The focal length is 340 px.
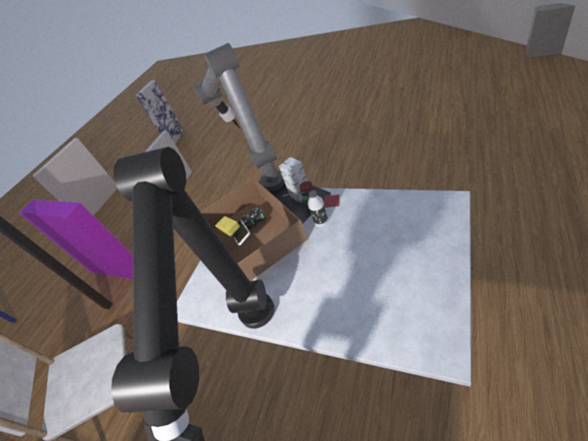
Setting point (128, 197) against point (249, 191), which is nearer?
point (128, 197)

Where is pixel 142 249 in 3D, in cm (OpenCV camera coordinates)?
(-29.1, 5.6, 65.6)

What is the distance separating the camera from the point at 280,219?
1.540m

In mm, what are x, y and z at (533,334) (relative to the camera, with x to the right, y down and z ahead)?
(1220, 581, 1742)

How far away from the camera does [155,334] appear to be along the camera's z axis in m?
0.607

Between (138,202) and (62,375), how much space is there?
1.631 meters

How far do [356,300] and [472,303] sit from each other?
1.110 meters

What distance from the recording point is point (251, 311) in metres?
1.170

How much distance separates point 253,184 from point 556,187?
2.073m

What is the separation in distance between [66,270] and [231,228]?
1573 millimetres

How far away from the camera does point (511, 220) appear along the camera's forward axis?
221.9 cm

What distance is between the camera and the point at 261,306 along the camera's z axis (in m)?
1.134

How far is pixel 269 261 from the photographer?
1.356 metres

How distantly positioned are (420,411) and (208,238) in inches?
56.08

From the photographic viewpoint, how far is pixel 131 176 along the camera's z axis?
2.310 feet

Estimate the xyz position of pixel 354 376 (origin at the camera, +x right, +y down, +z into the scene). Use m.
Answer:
(0.325, 0.836, 1.834)

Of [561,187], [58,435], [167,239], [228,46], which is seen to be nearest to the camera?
[167,239]

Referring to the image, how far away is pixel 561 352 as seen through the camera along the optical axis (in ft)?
5.446

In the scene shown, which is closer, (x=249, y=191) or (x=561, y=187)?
(x=249, y=191)

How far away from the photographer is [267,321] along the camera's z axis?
1202 millimetres

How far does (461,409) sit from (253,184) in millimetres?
1440

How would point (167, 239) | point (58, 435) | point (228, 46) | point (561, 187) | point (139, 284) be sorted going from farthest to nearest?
point (561, 187), point (58, 435), point (228, 46), point (167, 239), point (139, 284)
